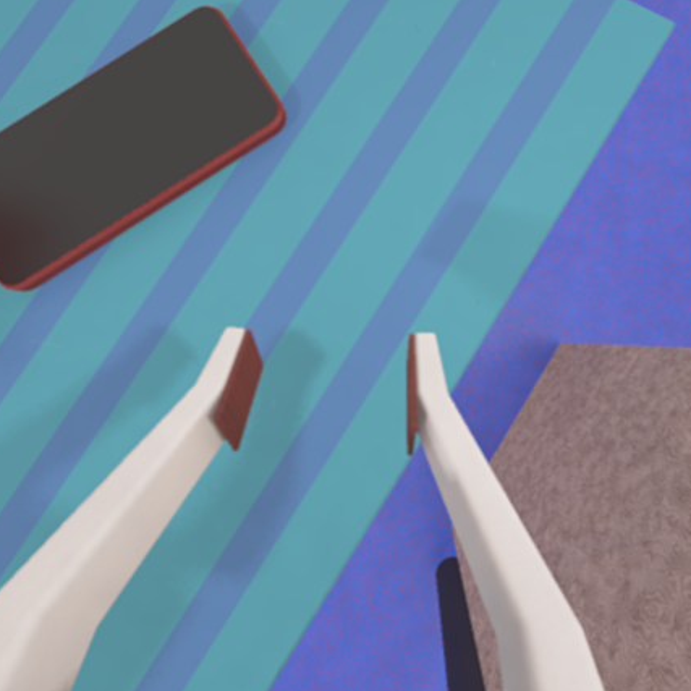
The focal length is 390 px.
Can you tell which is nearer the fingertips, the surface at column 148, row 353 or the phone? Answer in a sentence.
The surface at column 148, row 353 is nearest.
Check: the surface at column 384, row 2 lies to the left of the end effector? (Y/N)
N
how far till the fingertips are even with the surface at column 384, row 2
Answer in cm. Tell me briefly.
16.4 cm along the approach axis.
